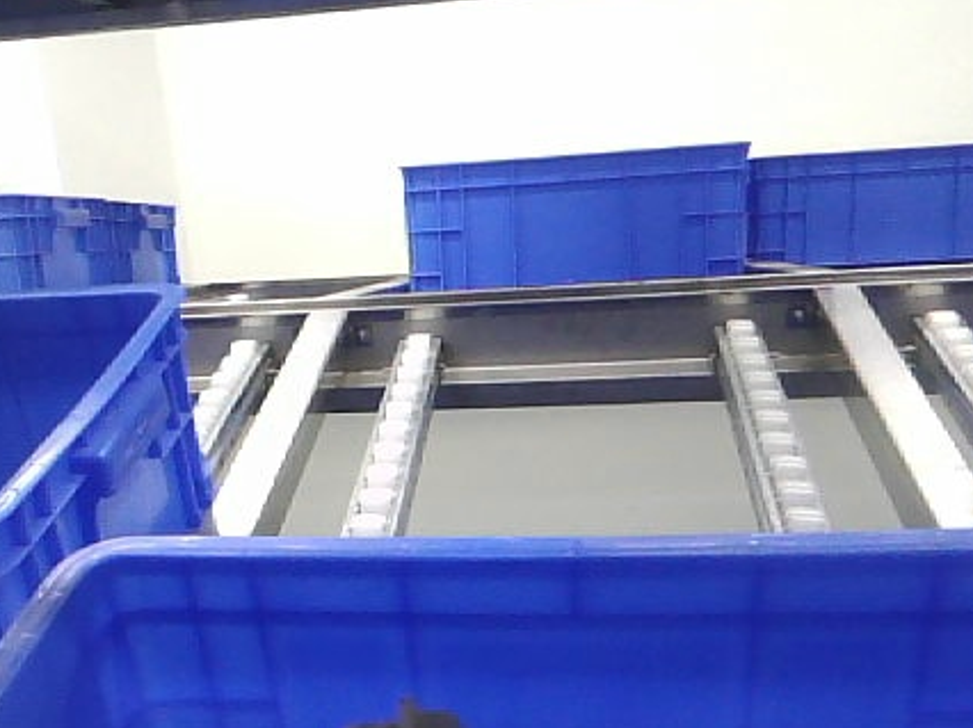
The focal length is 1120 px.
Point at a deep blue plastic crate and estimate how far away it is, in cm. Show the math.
Location: (642, 213)
Opposite edges: (407, 227), (742, 208)
Size in the image = √((742 − 407)² + (227 − 208)²) = 336 px
Real size ≈ 42.4 cm
Depth = focal length × real size / size in the image = 1120 × 42.4 / 336 = 141.3 cm
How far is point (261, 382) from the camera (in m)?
1.091
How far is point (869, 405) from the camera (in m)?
0.878
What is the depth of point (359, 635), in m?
0.478
